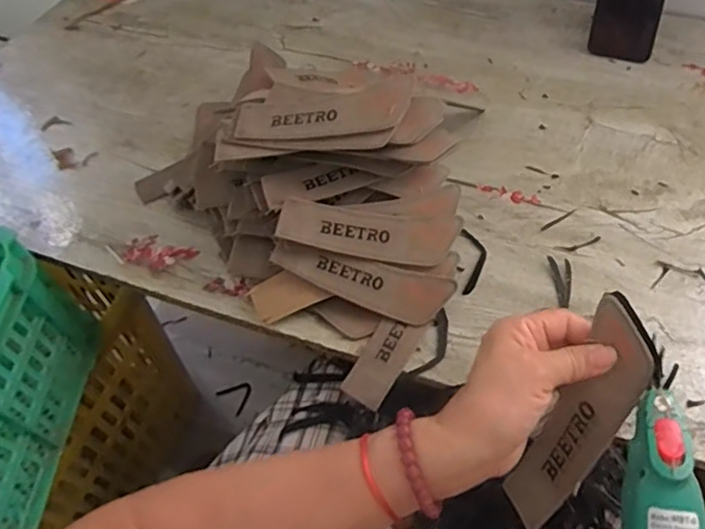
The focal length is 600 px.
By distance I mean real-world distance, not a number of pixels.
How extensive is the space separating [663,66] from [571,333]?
0.51 m

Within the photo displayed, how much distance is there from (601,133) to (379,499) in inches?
19.04

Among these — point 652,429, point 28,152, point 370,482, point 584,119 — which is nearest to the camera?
point 652,429

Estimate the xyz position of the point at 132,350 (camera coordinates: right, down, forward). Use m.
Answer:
(-0.292, 0.109, 0.931)

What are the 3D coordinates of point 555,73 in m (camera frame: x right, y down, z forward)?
(0.262, -0.247, 0.718)

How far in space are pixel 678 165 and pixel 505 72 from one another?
25.0 centimetres

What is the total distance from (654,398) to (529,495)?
12.7cm

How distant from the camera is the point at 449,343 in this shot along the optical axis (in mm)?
555

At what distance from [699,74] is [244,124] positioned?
56.5 centimetres

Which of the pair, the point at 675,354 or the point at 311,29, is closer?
the point at 675,354

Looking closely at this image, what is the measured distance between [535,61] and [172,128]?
464 mm

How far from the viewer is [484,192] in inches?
24.86

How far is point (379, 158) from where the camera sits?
541mm

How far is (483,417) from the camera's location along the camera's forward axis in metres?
0.35

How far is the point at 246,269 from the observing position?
597 mm

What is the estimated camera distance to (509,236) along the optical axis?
598 millimetres

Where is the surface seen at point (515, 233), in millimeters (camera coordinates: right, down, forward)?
(169, -32, 600)

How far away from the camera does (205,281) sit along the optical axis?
630mm

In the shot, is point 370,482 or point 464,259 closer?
point 370,482

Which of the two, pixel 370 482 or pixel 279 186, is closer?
pixel 370 482

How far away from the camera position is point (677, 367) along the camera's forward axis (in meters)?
0.50

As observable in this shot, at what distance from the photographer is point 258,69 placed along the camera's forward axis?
688 millimetres

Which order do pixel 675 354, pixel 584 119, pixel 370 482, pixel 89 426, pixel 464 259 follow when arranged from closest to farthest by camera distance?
1. pixel 370 482
2. pixel 675 354
3. pixel 464 259
4. pixel 584 119
5. pixel 89 426
